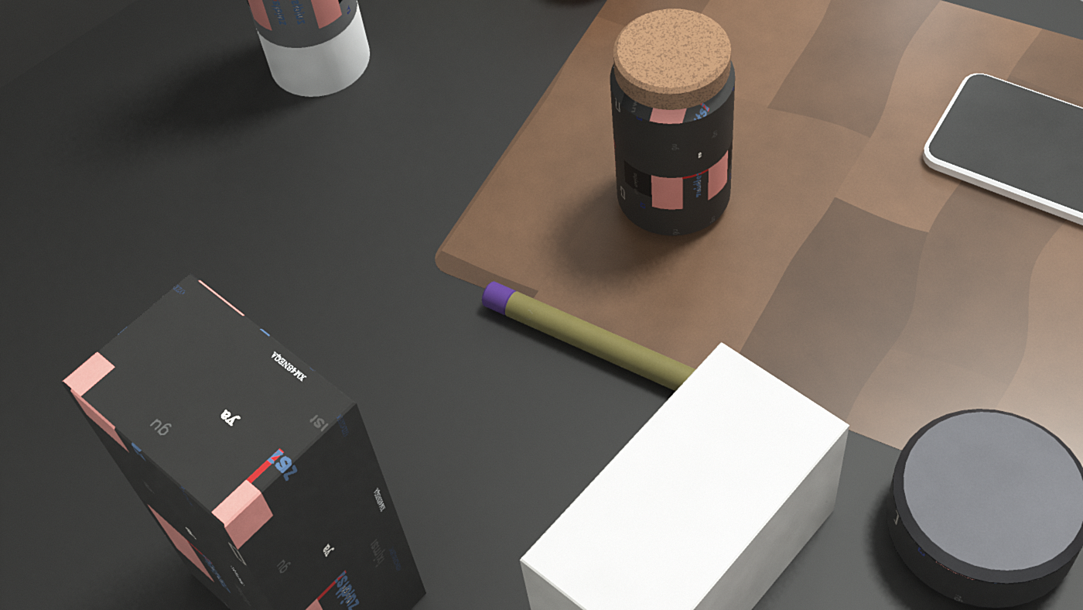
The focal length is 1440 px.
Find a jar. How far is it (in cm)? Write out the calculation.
Pixel: (673, 121)
Edges: (613, 122), (732, 122)
Span in pixels = 732 - 613 = 119 px
Actual span ≈ 5.8 cm
Distance from the camera = focal length · actual span / span in pixels = 1440 · 5.8 / 119 = 70.2 cm
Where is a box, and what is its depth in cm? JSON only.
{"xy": [247, 460], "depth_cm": 51.0}
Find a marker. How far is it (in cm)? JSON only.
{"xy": [586, 336], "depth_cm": 71.8}
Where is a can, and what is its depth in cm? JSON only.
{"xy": [987, 508], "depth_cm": 62.4}
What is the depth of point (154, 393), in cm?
52.9
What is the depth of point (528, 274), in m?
0.758
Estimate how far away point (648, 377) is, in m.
0.708
